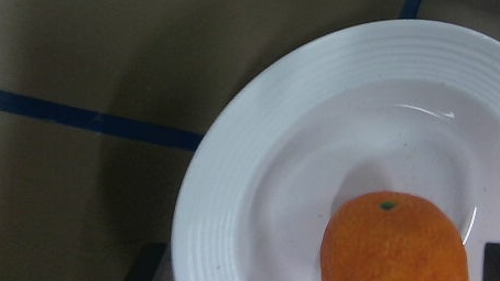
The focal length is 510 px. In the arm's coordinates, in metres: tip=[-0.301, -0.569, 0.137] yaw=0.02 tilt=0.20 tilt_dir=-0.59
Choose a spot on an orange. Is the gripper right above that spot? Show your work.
Orange: pixel (393, 252)
Going straight down, the gripper lands at: (274, 142)
Gap right in the picture: about 0.053 m
Gap up in the picture: about -0.048 m
Picture right, in the arm's axes = (cos(yaw), sin(yaw)) = (cos(0.02), sin(0.02)) = (1.000, 0.020)
Picture up, in the arm's axes = (-sin(yaw), cos(yaw)) = (-0.020, 1.000)
Move = gap right * picture right + gap up * picture up = 0.053 * (1.000, 0.020) + (-0.048) * (-0.020, 1.000) = (0.054, -0.047) m
New position = tip + move = (-0.301, -0.569) + (0.054, -0.047) = (-0.247, -0.616) m
Length of the move = sqrt(0.054^2 + (-0.047)^2) = 0.072 m
Lined up (within 0.02 m)? 0.072 >= 0.02, so no
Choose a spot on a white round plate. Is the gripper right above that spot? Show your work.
White round plate: pixel (427, 109)
Going straight down, the gripper lands at: (274, 142)
Gap right in the picture: about 0.091 m
Gap up in the picture: about 0.007 m
Picture right, in the arm's axes = (cos(yaw), sin(yaw)) = (cos(0.02), sin(0.02)) = (1.000, 0.020)
Picture up, in the arm's axes = (-sin(yaw), cos(yaw)) = (-0.020, 1.000)
Move = gap right * picture right + gap up * picture up = 0.091 * (1.000, 0.020) + 0.007 * (-0.020, 1.000) = (0.091, 0.009) m
New position = tip + move = (-0.301, -0.569) + (0.091, 0.009) = (-0.210, -0.560) m
Length of the move = sqrt(0.091^2 + 0.009^2) = 0.091 m
Lined up (within 0.02 m)? 0.091 >= 0.02, so no
